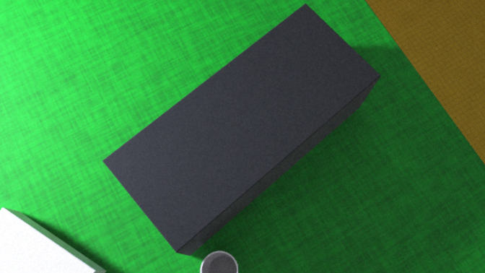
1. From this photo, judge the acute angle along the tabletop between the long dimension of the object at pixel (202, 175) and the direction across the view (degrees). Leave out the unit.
41
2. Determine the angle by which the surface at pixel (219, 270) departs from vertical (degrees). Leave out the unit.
90
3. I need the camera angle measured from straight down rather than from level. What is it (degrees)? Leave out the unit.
18
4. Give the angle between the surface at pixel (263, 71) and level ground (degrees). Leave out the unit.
0
